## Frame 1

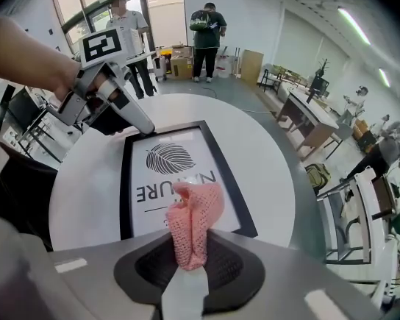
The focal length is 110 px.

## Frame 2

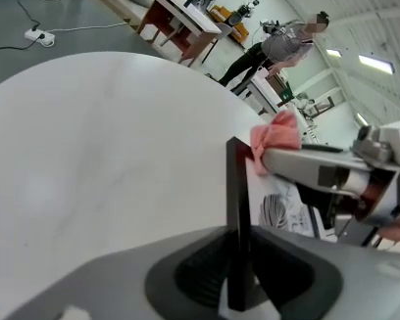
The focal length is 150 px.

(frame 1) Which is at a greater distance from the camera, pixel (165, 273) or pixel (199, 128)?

pixel (199, 128)

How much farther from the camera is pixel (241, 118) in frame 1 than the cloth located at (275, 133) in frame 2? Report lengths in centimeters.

11.7

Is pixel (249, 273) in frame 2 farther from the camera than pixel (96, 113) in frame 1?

No

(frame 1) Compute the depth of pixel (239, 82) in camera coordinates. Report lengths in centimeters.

238.0

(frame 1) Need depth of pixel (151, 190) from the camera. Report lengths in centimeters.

13.7

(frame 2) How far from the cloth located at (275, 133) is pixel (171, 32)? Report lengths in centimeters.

167.7

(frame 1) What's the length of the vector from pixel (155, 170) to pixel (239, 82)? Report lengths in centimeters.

309.5

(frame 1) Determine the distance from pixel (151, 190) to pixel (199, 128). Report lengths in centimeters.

14.0

